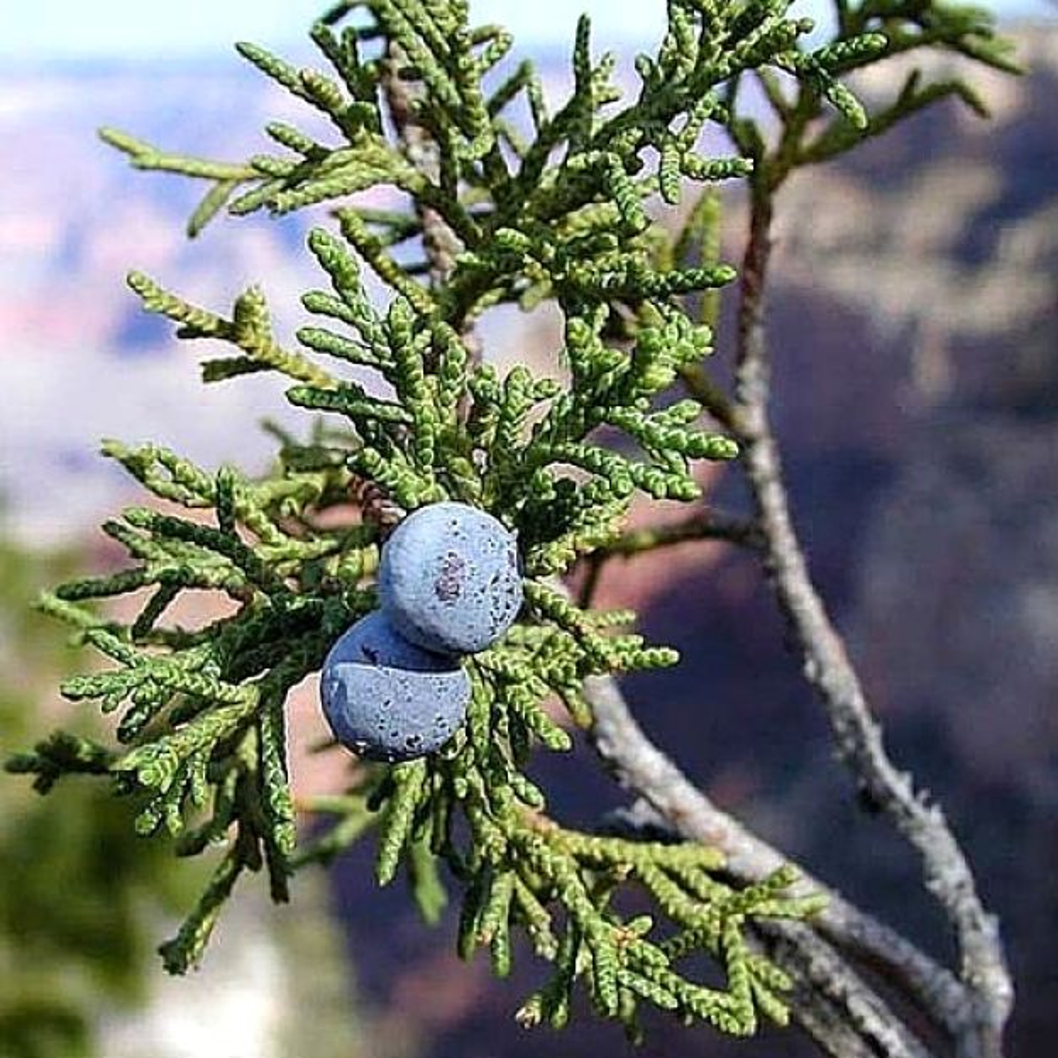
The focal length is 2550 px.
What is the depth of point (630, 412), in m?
0.129
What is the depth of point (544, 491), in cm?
13.3
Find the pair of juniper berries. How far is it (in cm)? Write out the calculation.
Location: (422, 632)
Edge pixels: (361, 754), (483, 513)
Apparent size = √((483 − 361)² + (754 − 513)²) = 270 px
Physical size ≈ 1.4 cm
Distance = focal length × physical size ÷ apparent size = 2550 × 1.4 ÷ 270 = 13.2 cm
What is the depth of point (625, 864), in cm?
16.3
